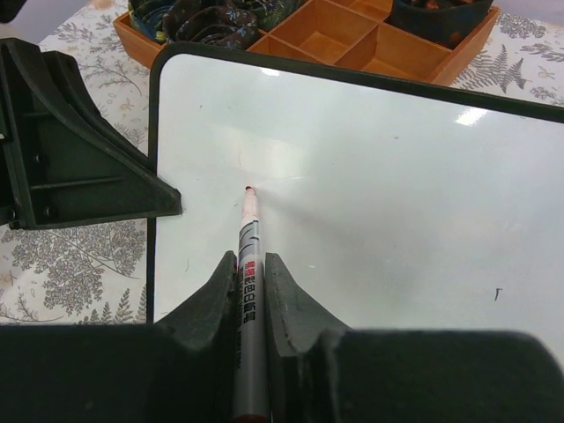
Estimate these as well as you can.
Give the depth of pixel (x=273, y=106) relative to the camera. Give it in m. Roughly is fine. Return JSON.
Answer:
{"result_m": 0.18}
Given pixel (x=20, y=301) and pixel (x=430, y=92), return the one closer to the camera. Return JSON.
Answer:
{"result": "pixel (x=430, y=92)"}
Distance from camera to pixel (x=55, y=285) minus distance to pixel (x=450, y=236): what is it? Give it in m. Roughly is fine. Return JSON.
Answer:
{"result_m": 0.16}
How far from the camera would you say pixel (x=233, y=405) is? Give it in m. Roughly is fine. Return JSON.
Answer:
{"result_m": 0.08}
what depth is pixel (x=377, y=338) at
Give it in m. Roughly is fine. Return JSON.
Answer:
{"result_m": 0.03}
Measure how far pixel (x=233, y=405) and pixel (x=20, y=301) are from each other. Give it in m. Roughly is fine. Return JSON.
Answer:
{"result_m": 0.33}
